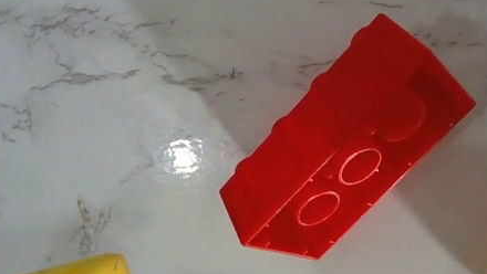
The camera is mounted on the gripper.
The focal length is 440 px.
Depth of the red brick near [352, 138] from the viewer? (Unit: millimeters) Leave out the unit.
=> 102
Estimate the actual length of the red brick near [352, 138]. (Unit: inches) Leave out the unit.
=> 2.5
